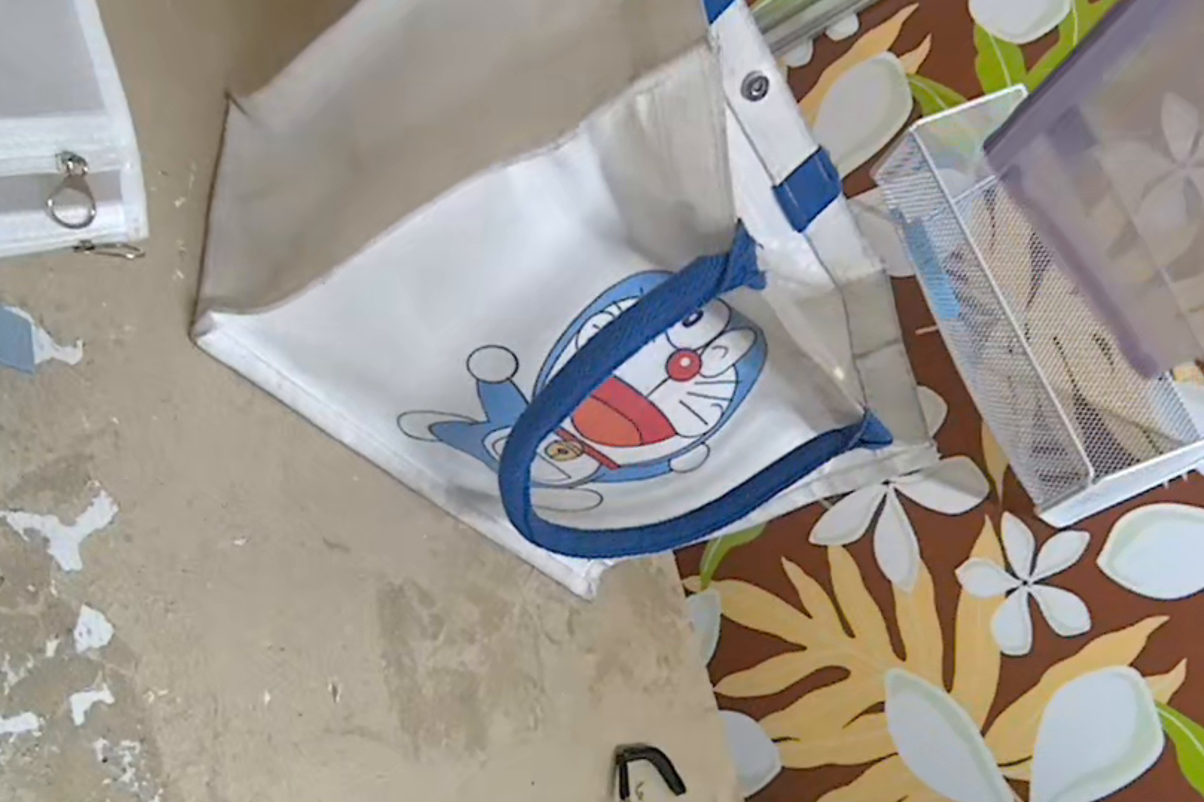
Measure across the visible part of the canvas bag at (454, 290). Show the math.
True size ≈ 30.8 cm
Endpoints: (264, 386), (800, 118)
Size in pixels = √((800 − 264)² + (386 − 118)²) = 599 px
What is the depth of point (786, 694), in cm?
83.9
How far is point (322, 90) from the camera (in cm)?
46.5
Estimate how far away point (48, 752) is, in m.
0.300
